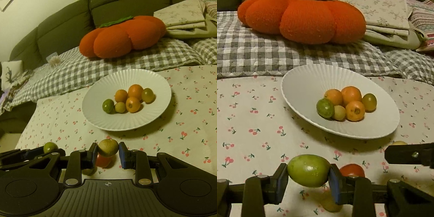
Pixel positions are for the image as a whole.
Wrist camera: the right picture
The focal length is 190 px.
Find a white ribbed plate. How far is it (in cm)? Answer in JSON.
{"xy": [311, 82], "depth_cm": 36.5}
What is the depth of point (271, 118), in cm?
30.6
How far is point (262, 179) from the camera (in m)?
0.107
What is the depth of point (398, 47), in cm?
61.6
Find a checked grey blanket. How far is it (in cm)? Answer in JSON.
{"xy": [222, 47], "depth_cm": 37.3}
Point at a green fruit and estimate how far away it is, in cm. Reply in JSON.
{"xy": [309, 170], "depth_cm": 13.8}
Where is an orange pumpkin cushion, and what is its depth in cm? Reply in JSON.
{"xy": [303, 17], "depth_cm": 37.0}
